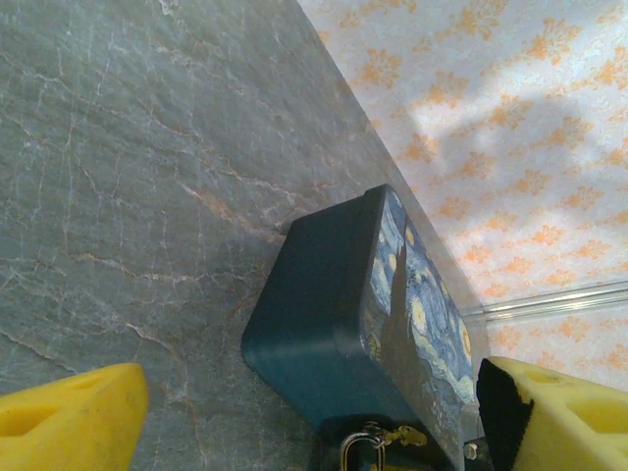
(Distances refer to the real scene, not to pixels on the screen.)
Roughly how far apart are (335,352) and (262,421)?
68 mm

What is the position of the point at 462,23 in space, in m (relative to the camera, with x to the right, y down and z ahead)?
(0.178, -0.247, 0.443)

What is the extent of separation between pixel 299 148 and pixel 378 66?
0.24 metres

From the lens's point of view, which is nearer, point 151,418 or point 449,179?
point 151,418

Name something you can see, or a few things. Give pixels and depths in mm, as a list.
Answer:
- shackle (362, 446): 213 mm

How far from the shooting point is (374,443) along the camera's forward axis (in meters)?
0.21

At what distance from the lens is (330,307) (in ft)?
0.61

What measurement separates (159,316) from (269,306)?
62 millimetres

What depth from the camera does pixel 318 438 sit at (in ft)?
0.79

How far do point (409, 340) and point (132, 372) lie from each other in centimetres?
15.8

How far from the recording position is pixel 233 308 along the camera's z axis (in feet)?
0.69

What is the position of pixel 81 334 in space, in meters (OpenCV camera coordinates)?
(-0.084, 0.036, 0.142)

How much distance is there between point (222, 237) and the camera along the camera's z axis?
8.60 inches

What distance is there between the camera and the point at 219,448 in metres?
0.18

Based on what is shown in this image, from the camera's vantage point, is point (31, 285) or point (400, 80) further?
point (400, 80)

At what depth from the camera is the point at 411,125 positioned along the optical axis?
55.1 cm

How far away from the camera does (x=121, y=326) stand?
0.15 meters

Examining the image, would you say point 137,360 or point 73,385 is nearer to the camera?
point 73,385
